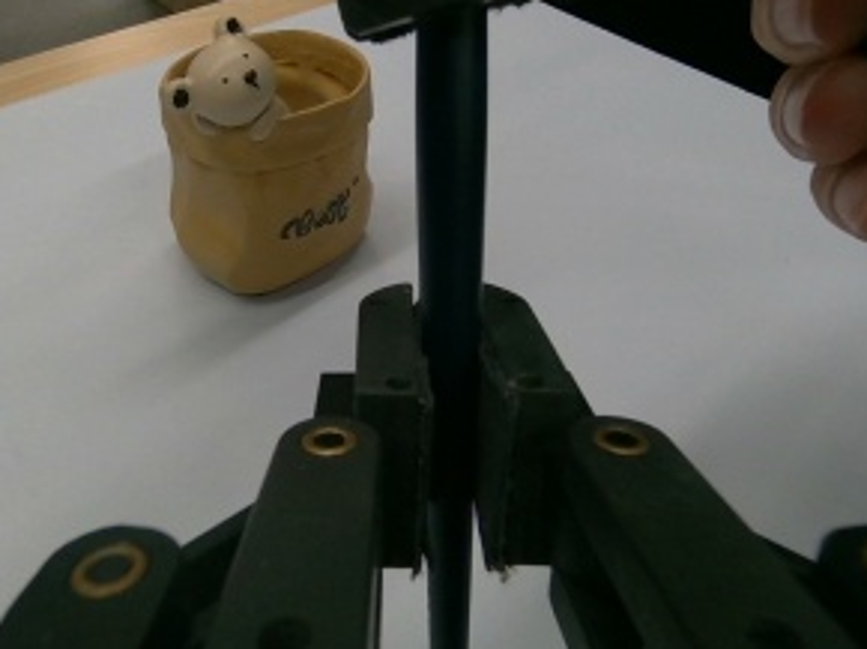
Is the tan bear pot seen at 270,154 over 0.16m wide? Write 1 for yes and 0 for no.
0
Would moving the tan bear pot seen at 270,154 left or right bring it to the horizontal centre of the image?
Right.
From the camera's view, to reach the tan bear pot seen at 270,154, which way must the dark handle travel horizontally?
Left.
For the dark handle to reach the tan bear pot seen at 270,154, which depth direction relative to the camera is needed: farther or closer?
Farther.
